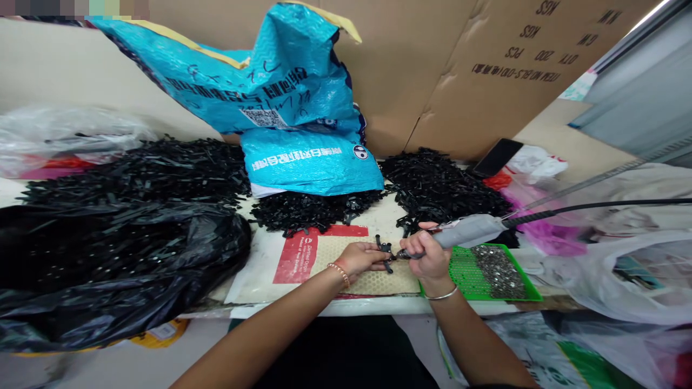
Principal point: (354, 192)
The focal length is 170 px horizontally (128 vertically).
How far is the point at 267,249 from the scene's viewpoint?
39.5 centimetres

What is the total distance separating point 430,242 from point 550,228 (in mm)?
421

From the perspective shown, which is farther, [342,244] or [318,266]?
[342,244]

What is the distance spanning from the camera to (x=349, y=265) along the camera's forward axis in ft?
0.97

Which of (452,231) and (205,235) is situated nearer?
(452,231)

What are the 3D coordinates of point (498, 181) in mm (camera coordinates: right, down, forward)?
(503, -51, 592)

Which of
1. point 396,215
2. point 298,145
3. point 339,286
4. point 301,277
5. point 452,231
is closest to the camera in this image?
point 452,231

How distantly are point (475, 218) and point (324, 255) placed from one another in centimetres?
31.2

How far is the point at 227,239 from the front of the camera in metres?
0.29

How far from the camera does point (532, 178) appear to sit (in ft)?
1.62

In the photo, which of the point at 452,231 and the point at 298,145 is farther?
the point at 298,145

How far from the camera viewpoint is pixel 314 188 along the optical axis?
394mm

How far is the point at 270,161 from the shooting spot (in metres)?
0.40

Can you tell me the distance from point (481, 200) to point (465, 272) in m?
0.24

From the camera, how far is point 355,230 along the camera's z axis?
45.8cm

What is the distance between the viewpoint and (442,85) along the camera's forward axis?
0.43 meters

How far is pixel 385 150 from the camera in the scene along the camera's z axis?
65.1 cm

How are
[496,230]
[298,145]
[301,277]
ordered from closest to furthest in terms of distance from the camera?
[496,230], [301,277], [298,145]

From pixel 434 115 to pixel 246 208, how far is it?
0.65 m

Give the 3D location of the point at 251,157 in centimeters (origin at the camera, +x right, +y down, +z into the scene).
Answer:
(-26.0, -11.6, 42.4)

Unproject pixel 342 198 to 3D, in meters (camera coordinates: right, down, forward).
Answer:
(-0.033, 0.020, 0.446)

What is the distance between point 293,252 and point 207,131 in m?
0.60

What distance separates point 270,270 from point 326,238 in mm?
141
